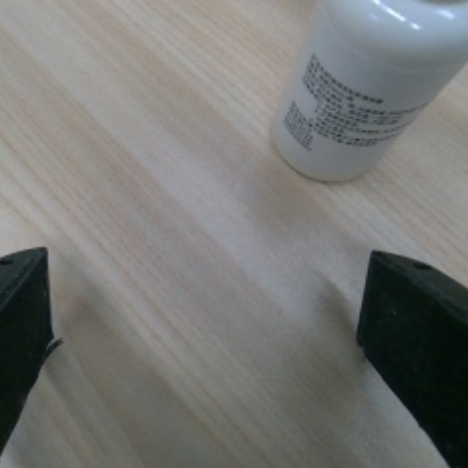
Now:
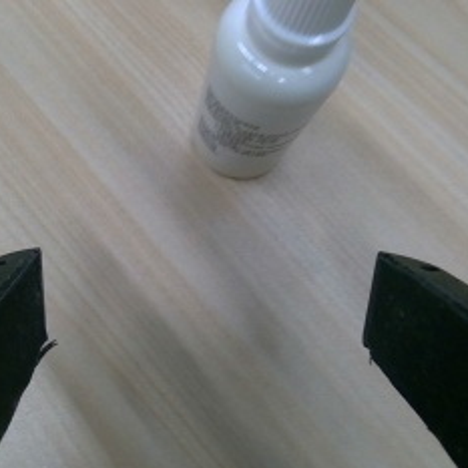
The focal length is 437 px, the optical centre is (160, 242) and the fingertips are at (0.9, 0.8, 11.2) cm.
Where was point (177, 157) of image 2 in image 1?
[256, 162]
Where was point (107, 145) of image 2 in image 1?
[172, 152]
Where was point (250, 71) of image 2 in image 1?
[377, 18]
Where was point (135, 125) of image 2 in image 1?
[204, 129]
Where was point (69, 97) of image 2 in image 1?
[125, 102]
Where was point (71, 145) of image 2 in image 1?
[130, 153]
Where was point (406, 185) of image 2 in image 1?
out of view
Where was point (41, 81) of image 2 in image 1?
[93, 86]
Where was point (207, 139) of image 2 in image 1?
[299, 132]
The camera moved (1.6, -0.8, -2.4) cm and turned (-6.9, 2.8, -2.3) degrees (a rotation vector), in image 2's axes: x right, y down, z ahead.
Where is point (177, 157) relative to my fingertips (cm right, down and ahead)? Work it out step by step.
Same point in image 1: (256, 162)
Lens distortion: small
Corrected for the turn = (256, 162) rotated by (6.9, -2.8, 2.3) degrees = (241, 111)
Parallax in x = 241 - 177 = 64 px
Pixels from centre = 241 - 160 = 81 px
Depth = (focal length * move right - pixels from centre * move ahead) / parallax = (437 * 1.6 - 81 * (-2.4)) / 64 = (699.2 - (-194.4)) / 64 = 893.6 / 64 = 14.0 cm
Right of the camera = (x - centre x) * depth / focal length = (177 - 160) * 14.0 / 437 = 0.5 cm
Down from the camera = (y - centre y) * depth / focal length = (157 - 242) * 14.0 / 437 = -2.7 cm
From the fingertips = (right, down, depth) - fingertips = (0.5, -2.7, 14.0) - (0.9, 0.8, 11.2) = (-0.4, -3.5, 2.8) cm
Between the fingers? no
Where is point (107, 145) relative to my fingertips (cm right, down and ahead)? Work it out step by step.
Same point in image 1: (172, 152)
Lens distortion: small
Corrected for the turn = (172, 152) rotated by (6.9, -2.8, 2.3) degrees = (155, 96)
Parallax in y = 96 - 145 = -49 px
Pixels from centre = 96 - 242 = -146 px
Depth = (focal length * move down - pixels from centre * move ahead) / parallax = (437 * (-0.8) - (-146) * (-2.4)) / (-49) = (-349.6 - 350.4) / (-49) = -700 / (-49) = 14.3 cm
Right of the camera = (x - centre x) * depth / focal length = (107 - 160) * 14.3 / 437 = -1.7 cm
Down from the camera = (y - centre y) * depth / focal length = (145 - 242) * 14.3 / 437 = -3.2 cm
From the fingertips = (right, down, depth) - fingertips = (-1.7, -3.2, 14.3) - (0.9, 0.8, 11.2) = (-2.6, -4.0, 3.1) cm
Between the fingers? no
